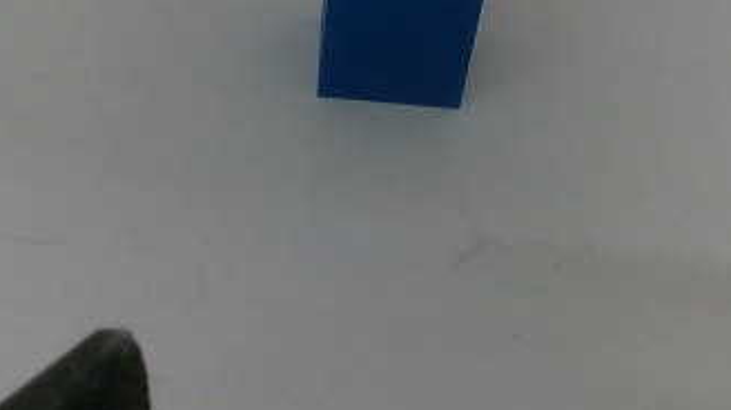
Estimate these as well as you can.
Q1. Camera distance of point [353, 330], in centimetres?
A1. 27.5 cm

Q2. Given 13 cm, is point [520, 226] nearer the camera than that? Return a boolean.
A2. False

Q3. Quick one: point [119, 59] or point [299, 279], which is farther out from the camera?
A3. Point [119, 59]

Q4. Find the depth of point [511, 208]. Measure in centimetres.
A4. 31.8 cm

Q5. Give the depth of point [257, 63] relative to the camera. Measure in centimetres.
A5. 35.0 cm

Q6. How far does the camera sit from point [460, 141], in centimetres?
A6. 33.7 cm

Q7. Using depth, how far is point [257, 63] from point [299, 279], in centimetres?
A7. 9.8 cm

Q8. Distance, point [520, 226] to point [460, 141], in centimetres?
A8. 4.0 cm

